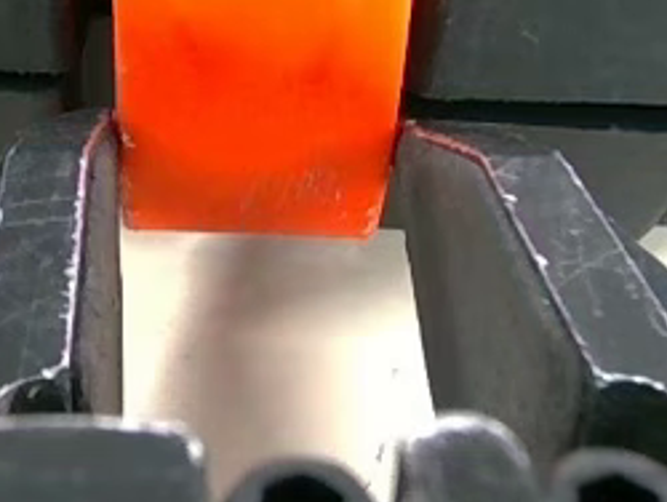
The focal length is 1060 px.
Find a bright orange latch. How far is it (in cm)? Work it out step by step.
Pixel: (260, 62)
Endpoints: (117, 61), (405, 70)
Size in pixels = √((405 - 117)² + (70 - 61)²) = 288 px
Real size ≈ 2.7 cm
Depth = focal length × real size / size in pixels = 1060 × 2.7 / 288 = 9.9 cm
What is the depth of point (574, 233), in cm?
7.7
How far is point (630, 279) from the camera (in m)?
0.07
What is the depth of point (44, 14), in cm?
10.0
